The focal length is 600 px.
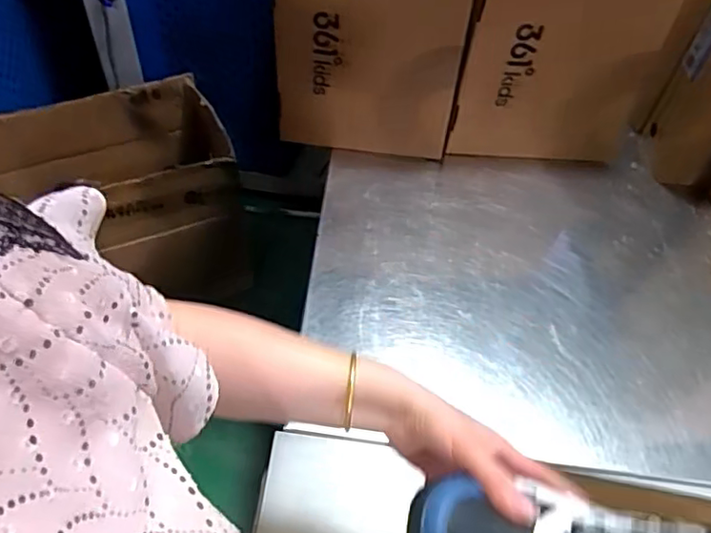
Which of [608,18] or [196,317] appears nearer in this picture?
[196,317]

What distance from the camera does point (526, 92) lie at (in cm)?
83.9

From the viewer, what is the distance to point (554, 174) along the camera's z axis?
35.91 inches

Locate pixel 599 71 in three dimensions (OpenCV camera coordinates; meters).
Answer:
(0.323, -0.259, 0.810)

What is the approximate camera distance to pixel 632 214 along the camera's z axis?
863 millimetres

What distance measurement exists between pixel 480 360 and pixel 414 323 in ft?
0.288

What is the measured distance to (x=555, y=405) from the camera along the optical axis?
27.16 inches

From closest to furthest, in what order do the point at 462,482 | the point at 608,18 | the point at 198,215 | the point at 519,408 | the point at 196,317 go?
the point at 462,482 → the point at 196,317 → the point at 519,408 → the point at 608,18 → the point at 198,215

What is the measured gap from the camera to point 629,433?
0.678 metres

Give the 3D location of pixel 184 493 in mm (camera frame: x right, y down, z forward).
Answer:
(-81, 107, 286)

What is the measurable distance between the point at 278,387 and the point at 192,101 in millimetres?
1074

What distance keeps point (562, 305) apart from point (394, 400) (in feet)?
1.279

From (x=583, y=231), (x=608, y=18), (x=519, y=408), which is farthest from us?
(x=583, y=231)

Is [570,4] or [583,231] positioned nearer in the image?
[570,4]

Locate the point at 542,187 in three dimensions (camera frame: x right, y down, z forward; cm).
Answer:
(26.9, -11.5, 88.3)

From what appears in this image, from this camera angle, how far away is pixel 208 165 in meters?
1.245

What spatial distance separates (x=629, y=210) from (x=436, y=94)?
0.319m

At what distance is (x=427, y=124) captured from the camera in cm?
86.0

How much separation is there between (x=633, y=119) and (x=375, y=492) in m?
0.721

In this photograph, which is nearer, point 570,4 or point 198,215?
point 570,4

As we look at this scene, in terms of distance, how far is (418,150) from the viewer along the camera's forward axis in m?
0.901

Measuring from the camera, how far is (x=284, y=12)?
76.2cm

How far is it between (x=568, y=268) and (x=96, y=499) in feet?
2.199
